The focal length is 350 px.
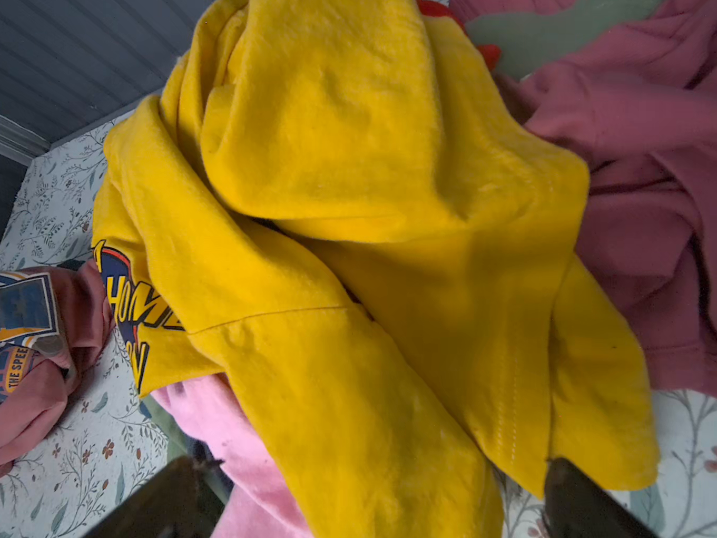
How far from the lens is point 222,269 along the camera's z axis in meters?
0.145

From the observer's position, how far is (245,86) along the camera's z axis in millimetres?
142

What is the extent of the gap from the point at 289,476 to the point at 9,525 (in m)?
0.465

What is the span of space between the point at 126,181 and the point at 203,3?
0.399 m

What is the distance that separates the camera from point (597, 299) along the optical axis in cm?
14.4

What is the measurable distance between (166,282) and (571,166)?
0.539ft

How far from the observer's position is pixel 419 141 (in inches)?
5.46

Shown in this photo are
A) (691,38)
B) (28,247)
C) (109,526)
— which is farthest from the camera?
(28,247)

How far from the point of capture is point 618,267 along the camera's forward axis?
0.485ft

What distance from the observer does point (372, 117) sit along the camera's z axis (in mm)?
150

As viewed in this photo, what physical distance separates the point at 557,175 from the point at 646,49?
4.37 inches

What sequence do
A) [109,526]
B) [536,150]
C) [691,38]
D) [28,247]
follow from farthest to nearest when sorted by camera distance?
[28,247], [691,38], [536,150], [109,526]

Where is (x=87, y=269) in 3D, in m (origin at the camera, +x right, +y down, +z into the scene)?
(-0.305, 0.001, 0.412)

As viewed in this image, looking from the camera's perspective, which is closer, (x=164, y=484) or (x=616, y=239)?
(x=164, y=484)

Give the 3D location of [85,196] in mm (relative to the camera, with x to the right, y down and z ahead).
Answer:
(-407, -101, 547)

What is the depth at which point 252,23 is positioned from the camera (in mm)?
149

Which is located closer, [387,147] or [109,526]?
[109,526]

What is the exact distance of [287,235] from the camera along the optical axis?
166 mm

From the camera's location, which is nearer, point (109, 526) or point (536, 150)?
point (109, 526)

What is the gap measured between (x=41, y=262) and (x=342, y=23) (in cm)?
61.6

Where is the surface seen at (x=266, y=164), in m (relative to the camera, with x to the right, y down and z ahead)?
(-0.038, -0.040, 0.147)

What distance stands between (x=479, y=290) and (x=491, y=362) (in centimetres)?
3.2

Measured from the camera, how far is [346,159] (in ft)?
0.479
